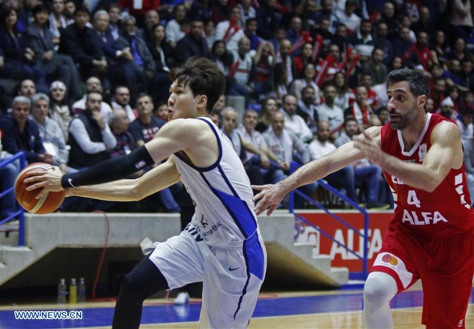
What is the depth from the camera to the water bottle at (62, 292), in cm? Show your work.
Edge pixels: (62, 278), (61, 303)
True size across the view ≈ 31.7 cm
Size in pixels = √((62 − 61)² + (303 − 278)²) = 25 px
Focal length ≈ 670 px
Distance = focal length × true size ÷ size in pixels = 670 × 31.7 ÷ 25 = 849.6 cm
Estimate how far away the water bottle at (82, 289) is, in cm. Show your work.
Edge pixels: (81, 277), (81, 302)
True size across the view ≈ 32.0 cm
Size in pixels = 302 − 277 = 25 px
Distance = focal length × true size ÷ size in pixels = 670 × 32.0 ÷ 25 = 857.6 cm
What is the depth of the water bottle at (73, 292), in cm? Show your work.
Edge pixels: (73, 277), (72, 303)
True size across the view ≈ 32.5 cm
Size in pixels = √((73 − 72)² + (303 − 277)²) = 26 px
Distance = focal length × true size ÷ size in pixels = 670 × 32.5 ÷ 26 = 837.5 cm
